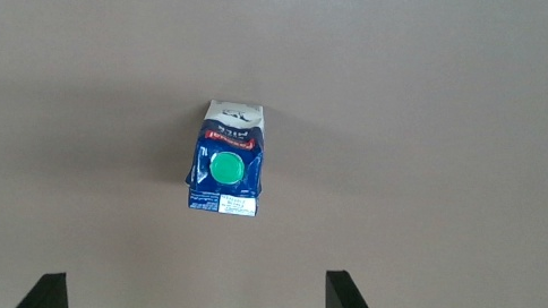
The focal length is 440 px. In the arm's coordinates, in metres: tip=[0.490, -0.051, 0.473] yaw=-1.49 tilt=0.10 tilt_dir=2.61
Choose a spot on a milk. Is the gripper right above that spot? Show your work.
Milk: pixel (225, 167)
Spot straight below the gripper: (233, 95)
Error right in the picture ≈ -0.003 m
Error up in the picture ≈ -0.045 m
Picture right, in the arm's axes = (cos(yaw), sin(yaw)) = (cos(-1.49), sin(-1.49)) = (0.081, -0.997)
Picture up, in the arm's axes = (-sin(yaw), cos(yaw)) = (0.997, 0.081)
Move = error right * picture right + error up * picture up = -0.003 * (0.081, -0.997) + (-0.045) * (0.997, 0.081) = (-0.045, -0.001) m
New position = tip + move = (0.490, -0.051) + (-0.045, -0.001) = (0.445, -0.052) m
Distance to move = sqrt((-0.045)^2 + (-0.001)^2) = 0.045 m
Lined up (within 0.02 m)? 0.045 >= 0.02, so no
